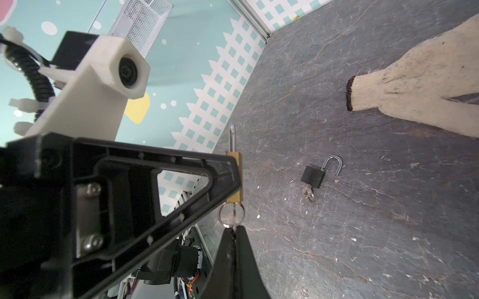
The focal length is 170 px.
Question: How far do I shift left or right to line up with the brass padlock at (240,181)?
Answer: Right 0.3 centimetres.

Question: How much up or down, in tool terms, separates the jaws' aim from the brass padlock at (240,181)?
Answer: Up 3.4 centimetres.

Question: From where this photo was taken, how far away is the black padlock at (313,176)?
Answer: 28.3 centimetres.

